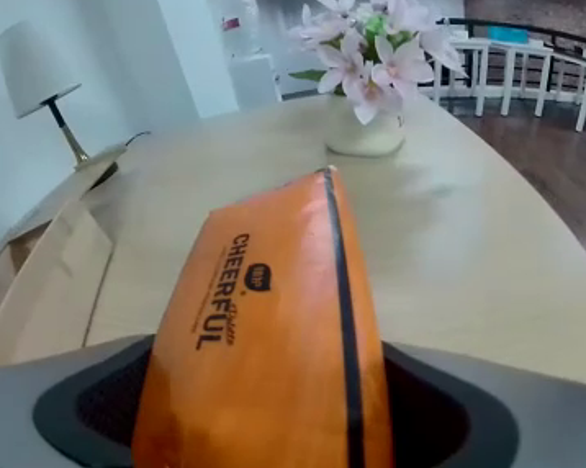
1. Give me the range from the camera to the surface at (72, 254). Roughly is fine.
0.20 meters
2. Please tell me the depth of the surface at (329, 123) as seen from the camera. Roughly is fine.
0.30 meters
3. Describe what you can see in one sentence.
An orange package with black lettering is held by the gripper over a pale table, with a vase of pink flowers and a lamp further back.
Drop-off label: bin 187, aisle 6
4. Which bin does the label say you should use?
Bin 187
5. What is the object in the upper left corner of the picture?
A lamp with a white shade
6. The surface at (66, 118) or the surface at (261, 202), farther from camera?
the surface at (66, 118)
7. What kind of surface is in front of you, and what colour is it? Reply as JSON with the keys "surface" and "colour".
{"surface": "tabletop", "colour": "light beige"}
8. What's the depth to the pack seen at (261, 331)? Roughly is fine.
0.09 meters
